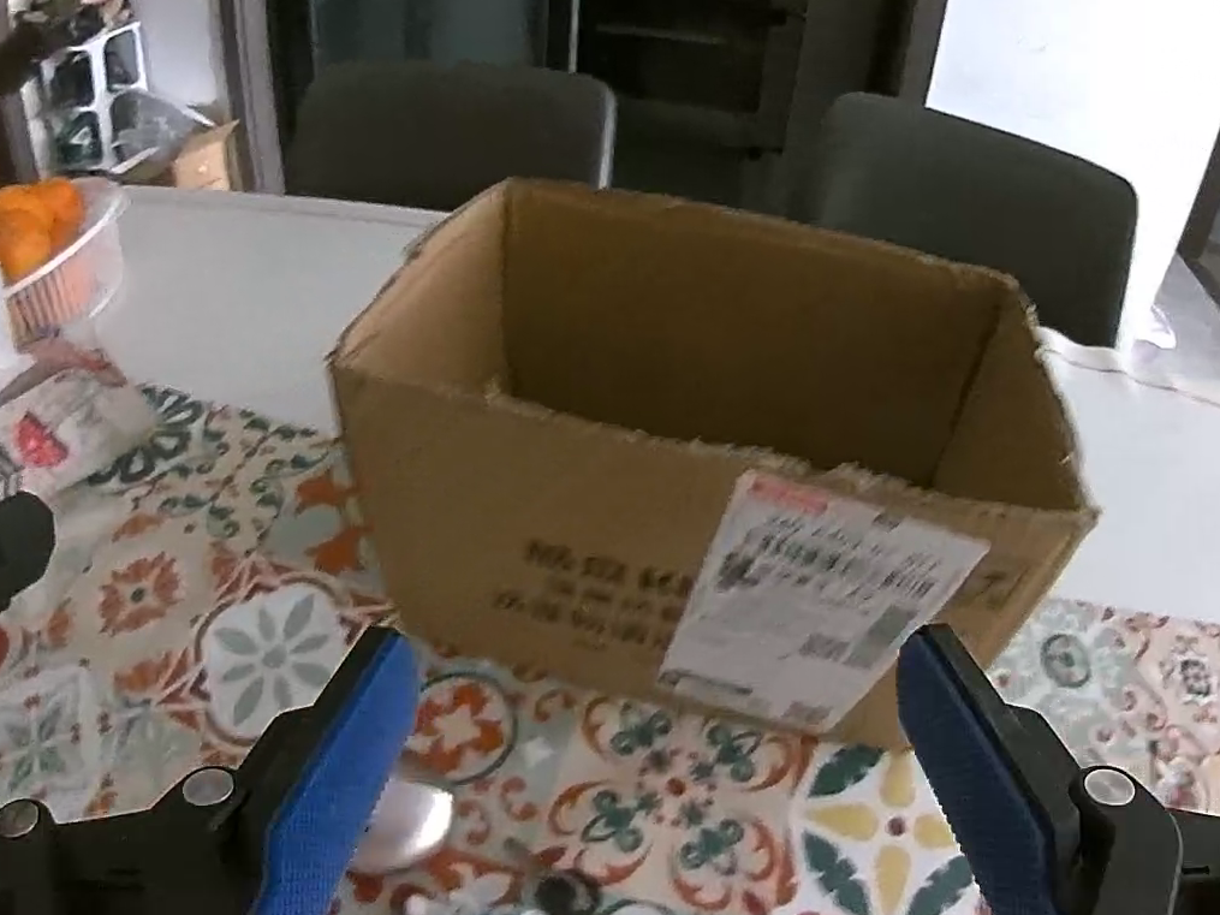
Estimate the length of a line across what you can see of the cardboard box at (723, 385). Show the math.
True size ≈ 20.2 cm
Edges: (662, 699), (757, 217)
Apparent size = sqrt((757 - 662)^2 + (699 - 217)^2) = 491 px
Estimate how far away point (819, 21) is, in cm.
132.8
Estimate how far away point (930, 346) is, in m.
0.314
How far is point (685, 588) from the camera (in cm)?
23.4
